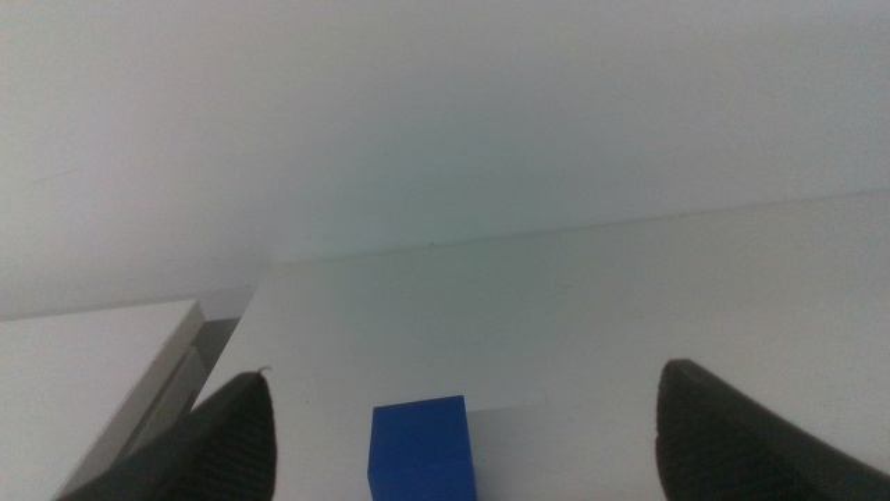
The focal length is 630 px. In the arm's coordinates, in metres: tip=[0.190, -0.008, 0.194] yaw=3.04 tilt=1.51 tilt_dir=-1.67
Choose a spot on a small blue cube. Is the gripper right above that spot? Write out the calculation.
Small blue cube: at (419, 458)
Where the gripper would land: below the image
Error right in the image ≈ -0.033 m
Error up in the image ≈ 0.139 m
Image right, in the arm's axes = (cos(yaw), sin(yaw)) = (cos(3.04), sin(3.04)) = (-0.995, 0.101)
Image up, in the arm's axes = (-sin(yaw), cos(yaw)) = (-0.101, -0.995)
Move = error right × image right + error up × image up = -0.033 × (-0.995, 0.101) + 0.139 × (-0.101, -0.995) = (0.019, -0.142) m
Target = tip + move = (0.190, -0.008) + (0.019, -0.142) = (0.209, -0.150) m
Distance to move = √(0.019² + (-0.142)²) = 0.143 m
Lined up (within 0.02 m)? 0.143 ≥ 0.02, so no
